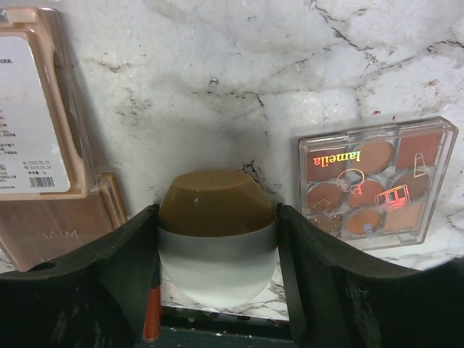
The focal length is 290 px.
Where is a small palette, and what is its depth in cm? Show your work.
Location: (371, 180)
Edges: (300, 199), (443, 177)
Size in the image = √((443 − 300)² + (199 − 177)²) = 145 px
Actual size ≈ 6.8 cm
Depth = focal length × actual size ÷ size in the image = 290 × 6.8 ÷ 145 = 13.6 cm
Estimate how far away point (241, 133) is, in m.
0.128
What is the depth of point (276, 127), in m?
0.126
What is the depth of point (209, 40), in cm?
10.6
